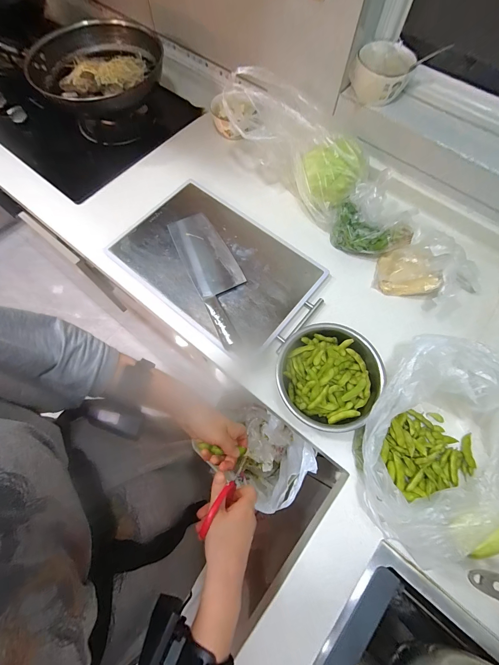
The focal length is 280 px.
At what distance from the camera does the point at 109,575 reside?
0.282 m

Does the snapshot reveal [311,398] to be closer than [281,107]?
Yes

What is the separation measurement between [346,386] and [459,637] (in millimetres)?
395

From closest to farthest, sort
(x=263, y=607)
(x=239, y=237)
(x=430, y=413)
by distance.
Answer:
(x=263, y=607)
(x=430, y=413)
(x=239, y=237)

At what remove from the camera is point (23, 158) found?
2.635 ft

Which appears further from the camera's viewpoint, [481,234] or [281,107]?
[481,234]

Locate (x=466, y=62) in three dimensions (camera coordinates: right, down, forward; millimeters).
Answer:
(422, -526, 548)

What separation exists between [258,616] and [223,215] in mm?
743

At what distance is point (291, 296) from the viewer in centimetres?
57.8

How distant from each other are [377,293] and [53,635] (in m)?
0.649

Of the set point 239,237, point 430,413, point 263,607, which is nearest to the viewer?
point 263,607

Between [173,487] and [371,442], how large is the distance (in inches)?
12.07

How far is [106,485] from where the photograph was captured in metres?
0.318

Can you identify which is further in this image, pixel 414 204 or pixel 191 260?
pixel 414 204

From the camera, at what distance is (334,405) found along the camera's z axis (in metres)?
0.481

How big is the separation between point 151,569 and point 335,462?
324mm

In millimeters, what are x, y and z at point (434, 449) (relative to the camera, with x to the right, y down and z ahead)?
(317, 201, 483)

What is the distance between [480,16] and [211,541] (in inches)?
37.66

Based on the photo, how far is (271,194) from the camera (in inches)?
27.73

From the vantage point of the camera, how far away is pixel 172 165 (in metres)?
0.744

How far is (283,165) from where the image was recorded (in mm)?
652

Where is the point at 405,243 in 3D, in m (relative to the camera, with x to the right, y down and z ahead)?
(0.339, -0.194, 0.611)

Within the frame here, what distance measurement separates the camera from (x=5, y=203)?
0.819 m
